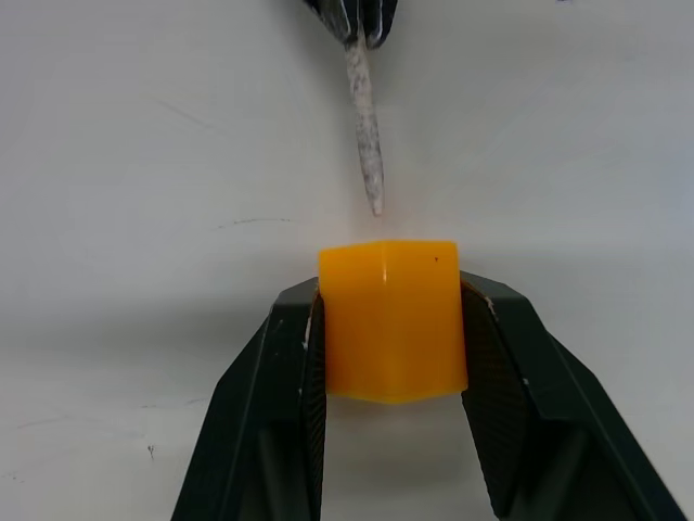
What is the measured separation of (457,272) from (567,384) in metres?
0.03

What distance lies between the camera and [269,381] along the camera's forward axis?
0.06 meters

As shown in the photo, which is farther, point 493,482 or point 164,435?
point 164,435

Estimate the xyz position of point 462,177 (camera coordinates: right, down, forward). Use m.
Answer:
(0.031, -0.021, 0.112)

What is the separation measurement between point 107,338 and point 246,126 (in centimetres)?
6.0

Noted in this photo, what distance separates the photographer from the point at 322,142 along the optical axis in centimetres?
10.7

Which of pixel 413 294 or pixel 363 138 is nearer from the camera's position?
pixel 413 294

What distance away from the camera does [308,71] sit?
109mm

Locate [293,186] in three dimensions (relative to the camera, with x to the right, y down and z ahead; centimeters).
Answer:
(-1.3, -1.7, 10.5)

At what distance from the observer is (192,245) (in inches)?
3.96

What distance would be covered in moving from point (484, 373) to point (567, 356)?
0.01m

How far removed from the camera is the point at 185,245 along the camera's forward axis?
10.0 cm

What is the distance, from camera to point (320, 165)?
0.11 meters

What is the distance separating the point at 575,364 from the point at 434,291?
2.7 cm

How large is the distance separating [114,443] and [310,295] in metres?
0.06

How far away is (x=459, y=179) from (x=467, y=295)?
0.04 metres

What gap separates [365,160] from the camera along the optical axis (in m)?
0.10

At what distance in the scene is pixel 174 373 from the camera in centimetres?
9.7

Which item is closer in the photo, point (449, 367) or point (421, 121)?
point (449, 367)

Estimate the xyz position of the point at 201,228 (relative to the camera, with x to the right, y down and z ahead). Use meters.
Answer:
(-0.035, -0.007, 0.101)

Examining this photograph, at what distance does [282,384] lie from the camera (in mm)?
63
